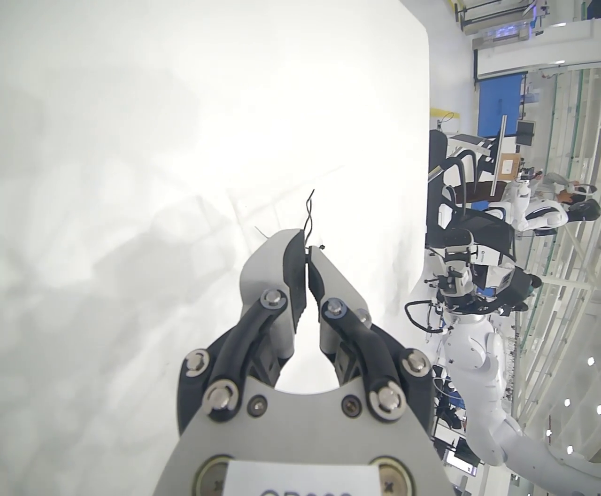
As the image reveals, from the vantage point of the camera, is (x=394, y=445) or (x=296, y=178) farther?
(x=296, y=178)

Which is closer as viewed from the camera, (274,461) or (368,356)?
(274,461)

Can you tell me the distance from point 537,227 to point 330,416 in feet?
9.027

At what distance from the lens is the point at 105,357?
0.375 ft

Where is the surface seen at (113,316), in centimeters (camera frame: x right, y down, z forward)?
(-10.3, 3.7, 11.5)

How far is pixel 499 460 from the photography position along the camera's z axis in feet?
1.475

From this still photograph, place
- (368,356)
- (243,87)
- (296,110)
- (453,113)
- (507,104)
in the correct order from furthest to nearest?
(507,104)
(453,113)
(296,110)
(243,87)
(368,356)

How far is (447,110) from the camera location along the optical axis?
10.231ft

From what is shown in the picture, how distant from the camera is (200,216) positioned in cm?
14.5

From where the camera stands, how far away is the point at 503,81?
151.78 inches

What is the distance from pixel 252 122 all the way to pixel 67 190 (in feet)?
0.389

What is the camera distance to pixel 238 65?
0.485ft

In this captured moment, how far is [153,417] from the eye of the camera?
137mm

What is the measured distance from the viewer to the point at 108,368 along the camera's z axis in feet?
0.380

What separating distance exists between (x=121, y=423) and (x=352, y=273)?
10.88 inches

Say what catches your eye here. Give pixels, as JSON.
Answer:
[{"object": "thin black zip tie", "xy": [309, 211]}]

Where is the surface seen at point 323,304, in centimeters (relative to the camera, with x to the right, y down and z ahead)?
(0.7, 2.2, 8.9)

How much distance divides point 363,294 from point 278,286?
0.292m
